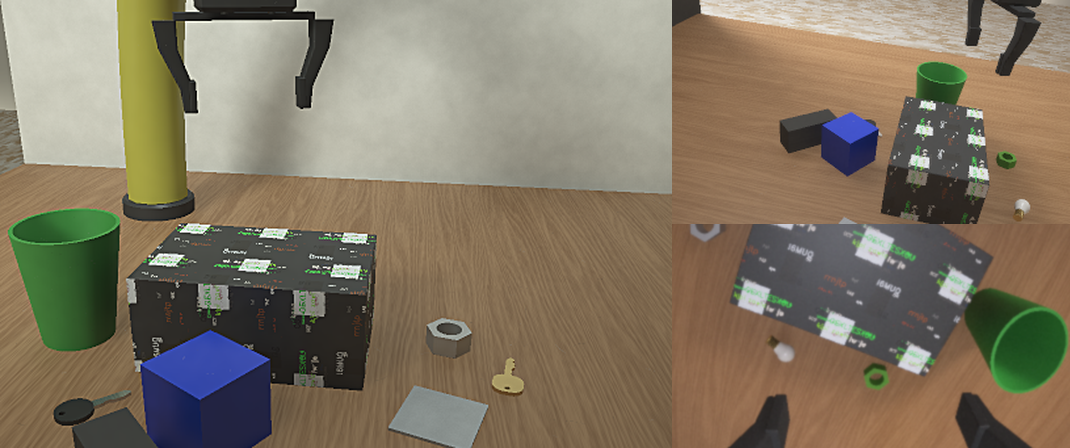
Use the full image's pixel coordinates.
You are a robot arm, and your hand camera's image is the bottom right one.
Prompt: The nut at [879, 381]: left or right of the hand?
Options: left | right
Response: right

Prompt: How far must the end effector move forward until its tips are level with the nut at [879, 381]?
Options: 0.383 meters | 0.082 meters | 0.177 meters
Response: 0.177 meters

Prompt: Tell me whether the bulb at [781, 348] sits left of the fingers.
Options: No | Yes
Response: Yes

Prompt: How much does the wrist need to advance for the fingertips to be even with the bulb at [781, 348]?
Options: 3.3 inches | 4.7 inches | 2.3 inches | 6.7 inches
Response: 6.7 inches

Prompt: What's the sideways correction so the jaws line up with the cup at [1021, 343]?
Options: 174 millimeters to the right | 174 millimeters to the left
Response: 174 millimeters to the right

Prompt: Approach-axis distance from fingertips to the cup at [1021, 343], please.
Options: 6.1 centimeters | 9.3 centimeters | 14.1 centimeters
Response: 14.1 centimeters

